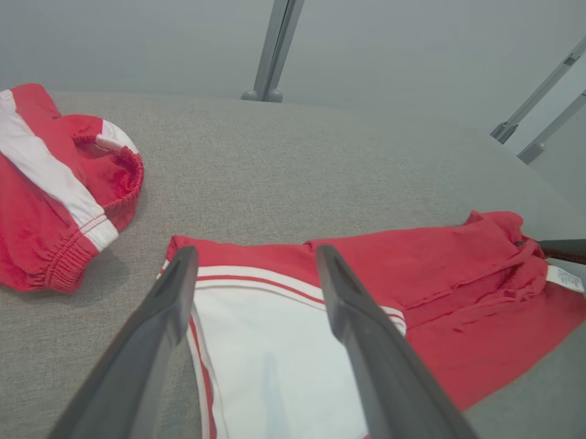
Q1. distance the spot at pixel (179, 266) and the spot at pixel (49, 389)
Use centimeters.
A1. Around 14.2 cm

Q2. The spot at pixel (579, 396) nearer to the lens than the spot at pixel (74, 145)? Return a boolean.
A2. False

Q3. Please verify whether the lens is less than 30 cm from the spot at pixel (33, 257). Return a boolean.
A3. True

Q4. How far off is the spot at pixel (74, 145) from the spot at pixel (438, 95) (centimeters)?
A4. Around 106.0 cm

Q5. From where this photo was taken, how far away is the spot at pixel (49, 389) (centimeters)?
A5. Around 15.4 cm

